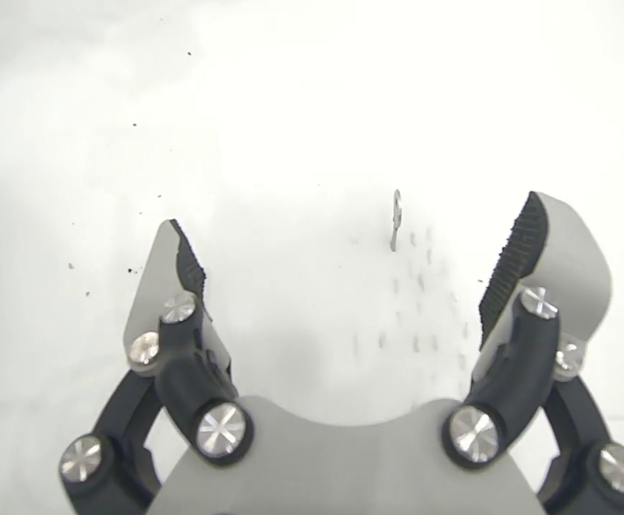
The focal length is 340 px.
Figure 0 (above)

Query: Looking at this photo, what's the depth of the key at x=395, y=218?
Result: 18.1 centimetres
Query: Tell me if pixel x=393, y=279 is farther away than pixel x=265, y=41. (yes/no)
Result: No
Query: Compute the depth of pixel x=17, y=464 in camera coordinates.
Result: 15.7 centimetres
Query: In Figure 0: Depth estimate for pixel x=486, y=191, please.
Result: 18.9 centimetres
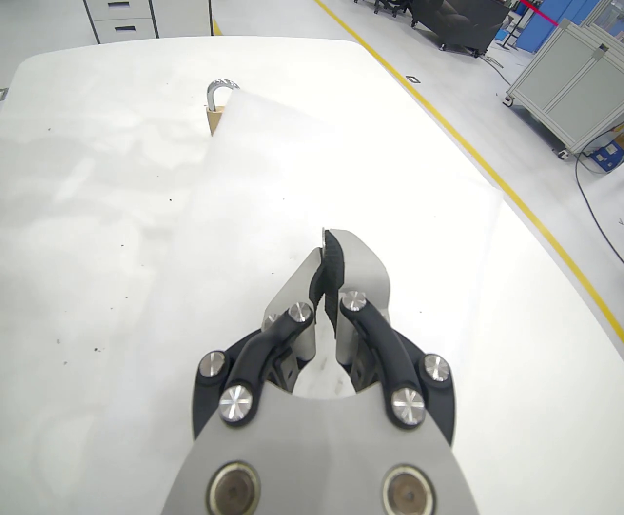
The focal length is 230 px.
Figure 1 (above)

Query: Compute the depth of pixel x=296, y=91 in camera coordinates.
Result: 35.8 centimetres
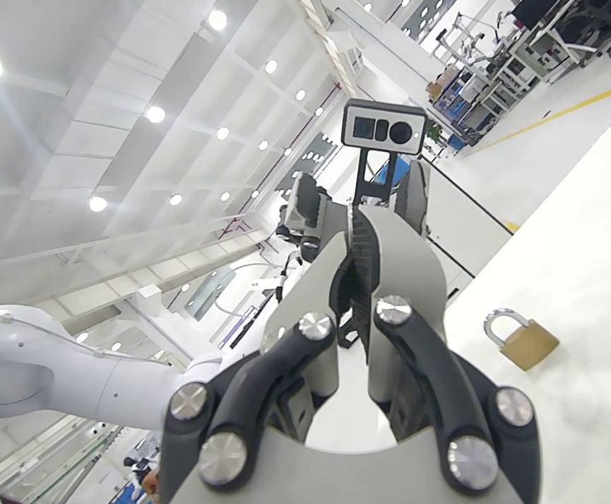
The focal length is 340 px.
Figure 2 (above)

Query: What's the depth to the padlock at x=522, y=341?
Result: 29.8 centimetres
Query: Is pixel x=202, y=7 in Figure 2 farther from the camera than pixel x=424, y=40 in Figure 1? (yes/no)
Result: Yes
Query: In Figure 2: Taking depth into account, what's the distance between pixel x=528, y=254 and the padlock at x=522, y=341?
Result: 20.8 centimetres
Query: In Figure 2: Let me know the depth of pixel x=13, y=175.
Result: 334.1 centimetres
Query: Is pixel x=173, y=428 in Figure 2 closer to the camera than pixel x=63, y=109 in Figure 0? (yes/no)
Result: Yes
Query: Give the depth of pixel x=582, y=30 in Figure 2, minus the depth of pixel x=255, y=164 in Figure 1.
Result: 278.6 centimetres
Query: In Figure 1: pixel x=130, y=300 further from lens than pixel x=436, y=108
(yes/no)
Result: No
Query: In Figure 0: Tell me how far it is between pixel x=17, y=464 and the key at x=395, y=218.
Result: 20.8 centimetres
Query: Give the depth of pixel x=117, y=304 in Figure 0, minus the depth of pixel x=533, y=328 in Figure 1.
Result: -5.0 centimetres
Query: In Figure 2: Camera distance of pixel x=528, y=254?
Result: 45.1 centimetres
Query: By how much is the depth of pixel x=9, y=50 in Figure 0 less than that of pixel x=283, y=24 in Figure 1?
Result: 195.0 centimetres
